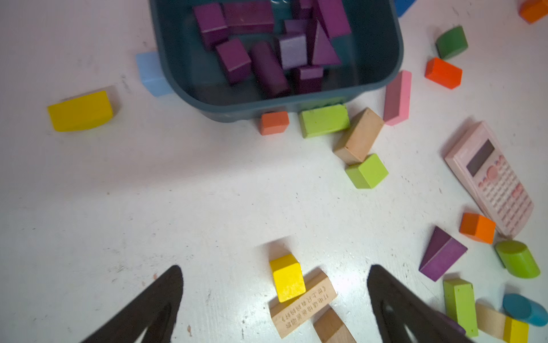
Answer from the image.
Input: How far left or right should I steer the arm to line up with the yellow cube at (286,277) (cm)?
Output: right: 1.2 cm
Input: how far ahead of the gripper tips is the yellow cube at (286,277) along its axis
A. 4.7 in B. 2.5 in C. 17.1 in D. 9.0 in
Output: B. 2.5 in
